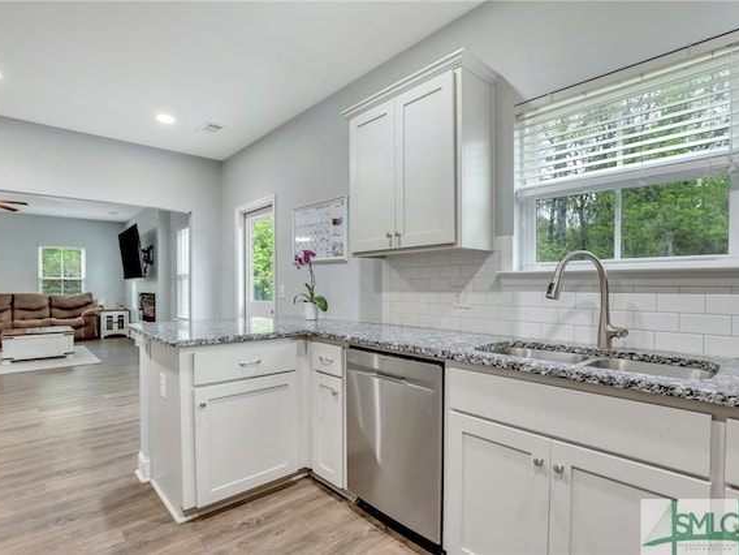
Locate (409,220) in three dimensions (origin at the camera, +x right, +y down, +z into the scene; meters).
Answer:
(0.22, -0.31, 2.21)

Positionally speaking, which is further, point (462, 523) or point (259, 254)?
point (259, 254)

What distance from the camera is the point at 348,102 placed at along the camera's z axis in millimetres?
3152

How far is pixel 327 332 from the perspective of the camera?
2.22 metres

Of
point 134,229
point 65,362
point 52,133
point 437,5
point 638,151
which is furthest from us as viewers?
point 134,229

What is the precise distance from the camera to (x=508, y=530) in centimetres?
145

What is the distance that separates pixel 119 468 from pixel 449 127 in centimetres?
283

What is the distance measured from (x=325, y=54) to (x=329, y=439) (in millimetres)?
2465

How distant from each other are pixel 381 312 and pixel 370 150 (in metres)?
1.07

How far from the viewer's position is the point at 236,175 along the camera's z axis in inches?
182

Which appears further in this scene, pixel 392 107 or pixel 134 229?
pixel 134 229

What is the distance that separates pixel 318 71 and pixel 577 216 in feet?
6.81

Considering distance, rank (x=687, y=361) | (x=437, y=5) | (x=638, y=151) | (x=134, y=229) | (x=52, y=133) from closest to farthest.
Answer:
(x=687, y=361)
(x=638, y=151)
(x=437, y=5)
(x=52, y=133)
(x=134, y=229)

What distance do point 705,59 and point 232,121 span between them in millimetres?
3445

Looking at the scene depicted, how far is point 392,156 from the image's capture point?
2.29 metres

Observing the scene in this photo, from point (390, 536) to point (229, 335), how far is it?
1.22 m

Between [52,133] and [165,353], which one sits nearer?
[165,353]

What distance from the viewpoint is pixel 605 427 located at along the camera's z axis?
122 centimetres

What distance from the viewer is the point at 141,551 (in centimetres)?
174

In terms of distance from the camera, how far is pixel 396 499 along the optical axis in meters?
1.85

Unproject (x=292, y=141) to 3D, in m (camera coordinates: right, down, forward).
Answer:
(-0.73, -1.27, 3.73)

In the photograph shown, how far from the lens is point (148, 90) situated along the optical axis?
3.12 metres

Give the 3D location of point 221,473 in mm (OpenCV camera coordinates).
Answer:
(-748, 989, 2008)
